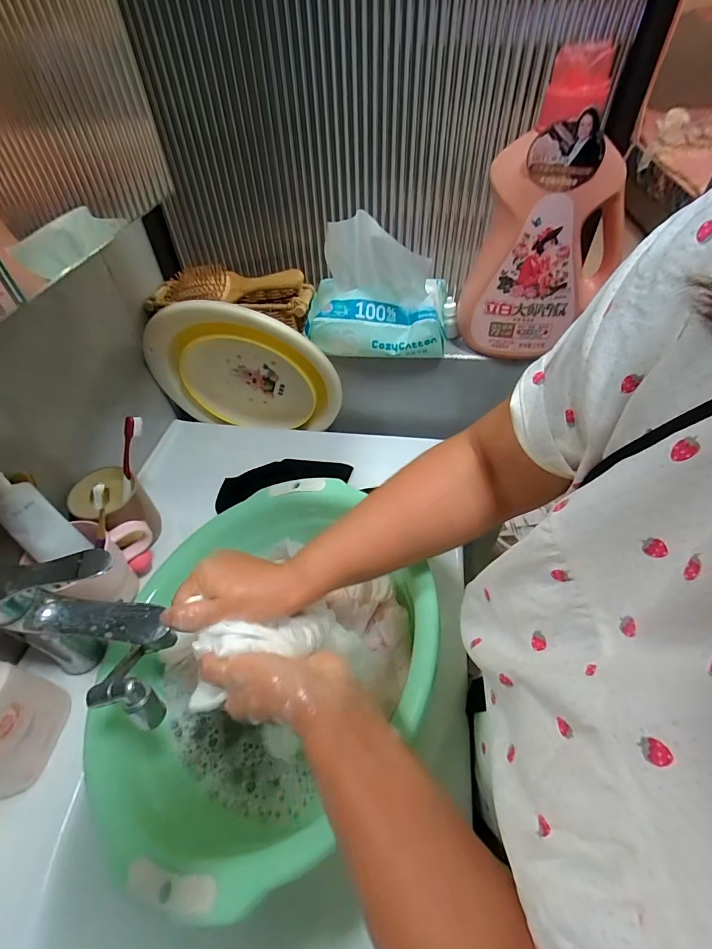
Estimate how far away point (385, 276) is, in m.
0.519
